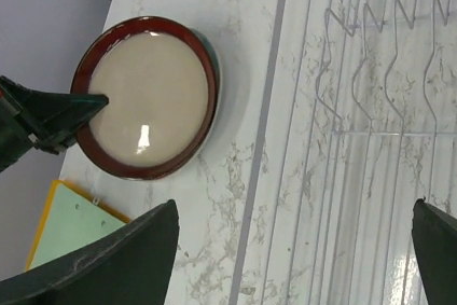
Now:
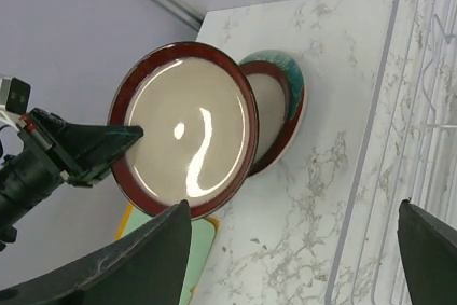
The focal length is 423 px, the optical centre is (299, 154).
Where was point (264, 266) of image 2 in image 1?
[187, 276]
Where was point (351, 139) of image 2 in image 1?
[272, 134]
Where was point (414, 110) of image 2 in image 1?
[337, 102]
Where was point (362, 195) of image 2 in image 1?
[284, 199]
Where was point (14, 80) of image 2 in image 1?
moved
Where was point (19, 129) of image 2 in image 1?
moved
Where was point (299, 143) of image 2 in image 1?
[218, 138]
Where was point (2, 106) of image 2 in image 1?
moved
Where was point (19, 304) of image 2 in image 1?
on the gripper
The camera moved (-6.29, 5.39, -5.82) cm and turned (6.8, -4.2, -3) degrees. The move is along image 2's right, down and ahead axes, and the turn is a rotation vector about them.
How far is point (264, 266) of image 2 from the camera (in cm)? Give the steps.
Same point in image 1: (187, 276)
Lens distortion: small
Without the rotation = (187, 276) rotated by (-6.8, 4.2, 3) degrees = (208, 324)
Shift in y = 324 - 266 = 58 px
Pixels from centre = 324 - 154 = 170 px
Depth = (focal length * move down - pixels from centre * move ahead) / shift = (423 * 5.39 - 170 * (-5.82)) / 58 = (2279.97 - (-989.4)) / 58 = 3269.37 / 58 = 56.4 cm
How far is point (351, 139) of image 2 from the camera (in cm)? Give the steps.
Same point in image 1: (272, 134)
Lens distortion: small
Without the rotation = (272, 134) rotated by (-6.8, 4.2, 3) degrees = (303, 184)
Shift in x = 303 - 351 = -48 px
Pixels from centre = 303 - 299 = 4 px
Depth = (focal length * move right - pixels from centre * move ahead) / shift = (423 * (-6.29) - 4 * (-5.82)) / (-48) = (-2660.67 - (-23.28)) / (-48) = -2637.39 / (-48) = 54.9 cm
